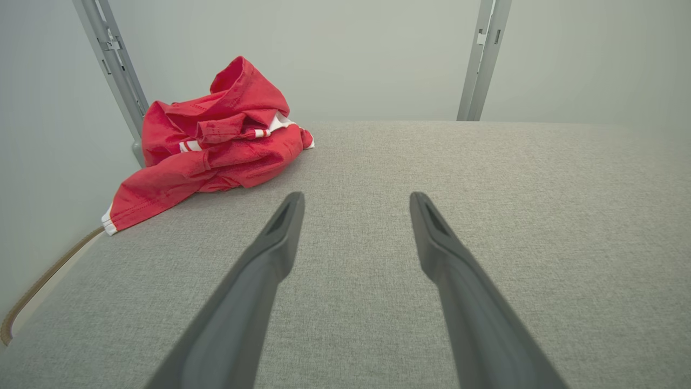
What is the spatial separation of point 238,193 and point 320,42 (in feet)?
1.829

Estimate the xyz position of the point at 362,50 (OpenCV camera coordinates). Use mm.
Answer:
(47, -372, 718)

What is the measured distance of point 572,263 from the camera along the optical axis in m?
0.232

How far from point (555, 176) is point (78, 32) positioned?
3.132 ft

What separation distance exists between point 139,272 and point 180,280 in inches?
1.89

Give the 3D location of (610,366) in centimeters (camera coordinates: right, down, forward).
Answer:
(19.1, 12.9, 17.7)

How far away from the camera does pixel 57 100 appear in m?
0.515

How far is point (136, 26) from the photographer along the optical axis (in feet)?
2.262

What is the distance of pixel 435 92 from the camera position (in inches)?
30.46

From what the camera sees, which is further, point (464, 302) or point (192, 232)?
point (192, 232)

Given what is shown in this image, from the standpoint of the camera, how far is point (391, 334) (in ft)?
0.646

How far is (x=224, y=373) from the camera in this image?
0.054 m

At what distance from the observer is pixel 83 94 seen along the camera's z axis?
57.3 centimetres

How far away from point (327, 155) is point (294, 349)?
258 mm

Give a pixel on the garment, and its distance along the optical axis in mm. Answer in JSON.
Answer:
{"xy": [216, 146], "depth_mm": 277}

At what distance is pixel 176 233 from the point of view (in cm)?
27.9

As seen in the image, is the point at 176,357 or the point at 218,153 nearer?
the point at 176,357

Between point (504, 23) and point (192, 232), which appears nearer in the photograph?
point (192, 232)
